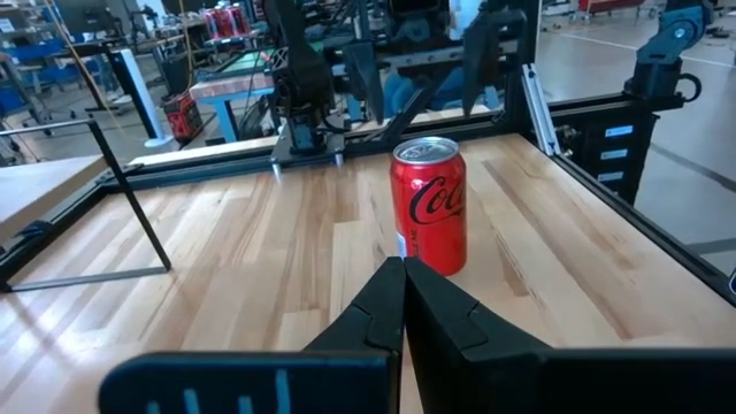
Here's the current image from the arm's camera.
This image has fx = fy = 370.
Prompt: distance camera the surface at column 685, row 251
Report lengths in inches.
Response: 13.4 inches

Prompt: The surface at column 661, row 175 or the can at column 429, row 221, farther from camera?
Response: the surface at column 661, row 175

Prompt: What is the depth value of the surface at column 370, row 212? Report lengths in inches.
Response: 18.9 inches

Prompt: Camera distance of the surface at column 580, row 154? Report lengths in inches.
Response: 26.2 inches

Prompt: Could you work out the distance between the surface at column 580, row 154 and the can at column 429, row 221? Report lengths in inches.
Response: 19.3 inches

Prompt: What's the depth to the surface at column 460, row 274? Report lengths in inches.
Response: 14.1 inches

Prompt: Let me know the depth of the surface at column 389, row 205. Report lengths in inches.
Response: 19.3 inches

